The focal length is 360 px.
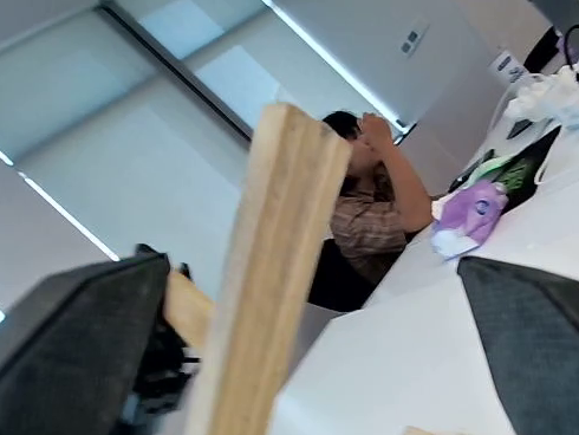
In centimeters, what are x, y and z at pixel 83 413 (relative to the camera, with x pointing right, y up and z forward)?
(-3.8, -3.6, 6.4)

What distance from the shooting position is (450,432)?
0.30m

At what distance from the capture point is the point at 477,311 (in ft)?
0.28

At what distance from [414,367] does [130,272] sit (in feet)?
1.50

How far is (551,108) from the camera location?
0.65 m

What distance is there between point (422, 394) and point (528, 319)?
378 mm

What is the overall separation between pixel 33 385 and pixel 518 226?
61.3cm

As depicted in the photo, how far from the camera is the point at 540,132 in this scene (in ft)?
2.61

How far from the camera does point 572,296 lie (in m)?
0.06

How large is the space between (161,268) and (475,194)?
2.090 ft

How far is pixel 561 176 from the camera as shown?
21.32 inches

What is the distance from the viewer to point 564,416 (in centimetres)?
5.7

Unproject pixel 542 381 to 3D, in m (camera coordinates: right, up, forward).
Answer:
(0.047, -0.030, 0.062)

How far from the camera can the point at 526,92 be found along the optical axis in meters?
0.81

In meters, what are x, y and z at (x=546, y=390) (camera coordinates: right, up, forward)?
(0.047, -0.032, 0.062)

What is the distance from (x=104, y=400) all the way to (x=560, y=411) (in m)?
0.09

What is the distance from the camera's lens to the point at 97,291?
0.07 m

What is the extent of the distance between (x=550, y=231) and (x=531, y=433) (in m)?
0.47
